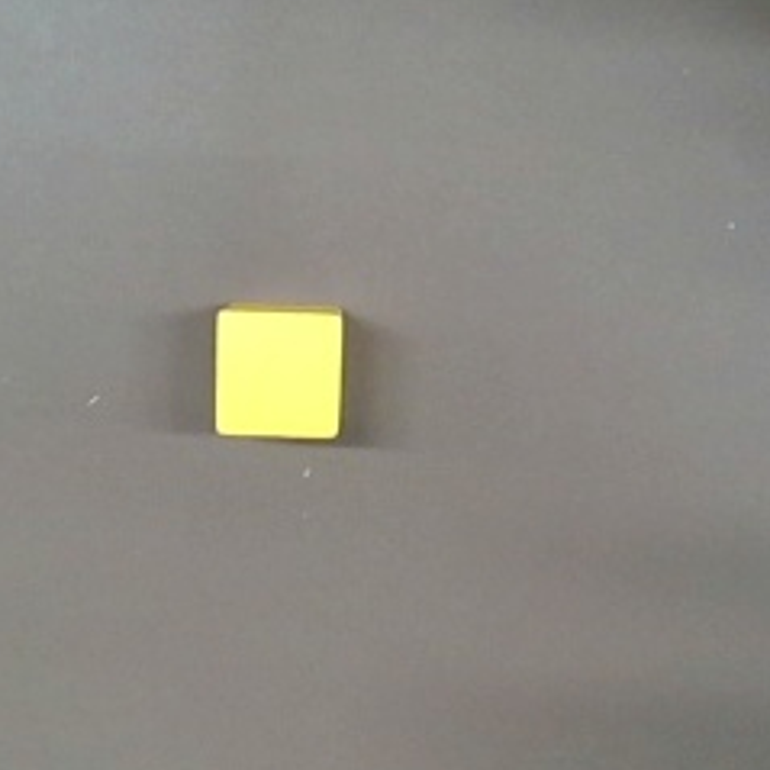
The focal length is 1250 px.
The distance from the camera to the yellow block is 49.5 centimetres.
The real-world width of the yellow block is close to 5.0 centimetres.
